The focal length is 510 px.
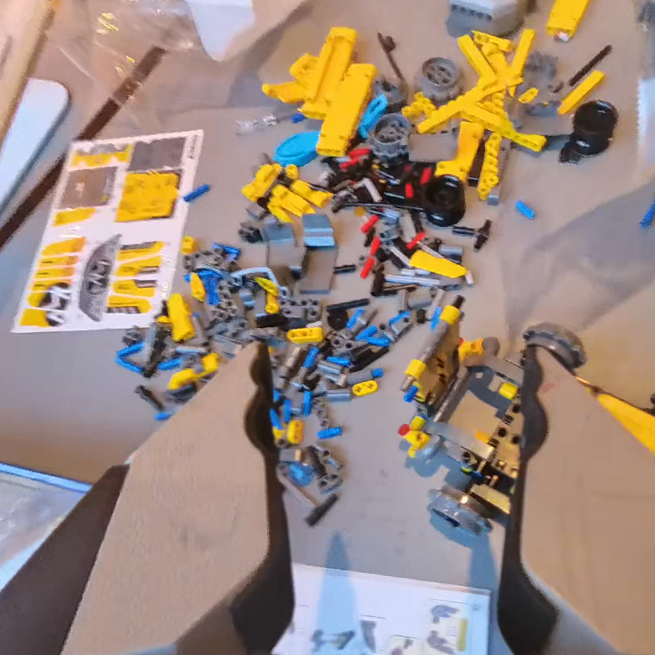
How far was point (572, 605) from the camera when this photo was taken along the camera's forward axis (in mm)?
58

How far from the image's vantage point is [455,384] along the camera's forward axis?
296 millimetres

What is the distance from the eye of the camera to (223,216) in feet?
1.44

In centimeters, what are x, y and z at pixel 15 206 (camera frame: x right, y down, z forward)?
(-26.6, -9.9, 51.0)

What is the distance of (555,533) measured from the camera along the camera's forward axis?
0.227ft

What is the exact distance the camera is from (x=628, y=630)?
0.178 ft

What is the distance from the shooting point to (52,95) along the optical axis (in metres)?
0.56

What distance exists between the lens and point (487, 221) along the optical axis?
0.36 meters

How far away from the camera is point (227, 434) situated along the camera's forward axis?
0.324 feet

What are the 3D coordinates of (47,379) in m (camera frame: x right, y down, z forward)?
(-0.204, 0.044, 0.412)

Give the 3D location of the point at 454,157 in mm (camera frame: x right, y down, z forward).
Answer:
(99, -123, 388)

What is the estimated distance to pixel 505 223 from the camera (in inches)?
14.20
